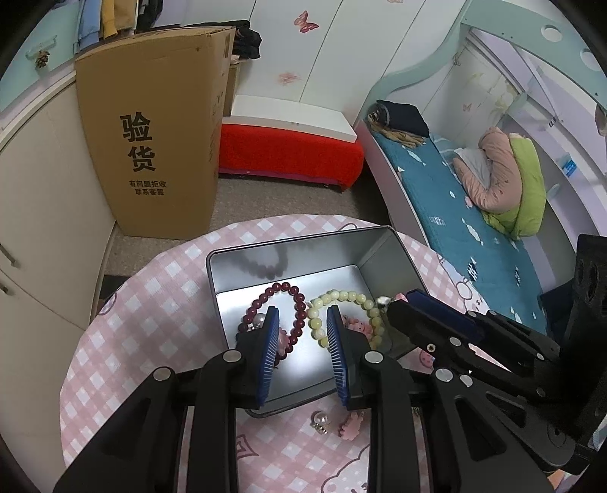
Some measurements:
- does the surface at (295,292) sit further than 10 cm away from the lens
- yes
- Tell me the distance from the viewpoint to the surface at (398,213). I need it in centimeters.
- ~97.6 cm
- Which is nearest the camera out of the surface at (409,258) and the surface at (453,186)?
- the surface at (409,258)
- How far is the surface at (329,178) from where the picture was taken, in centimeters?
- ~128.2 cm
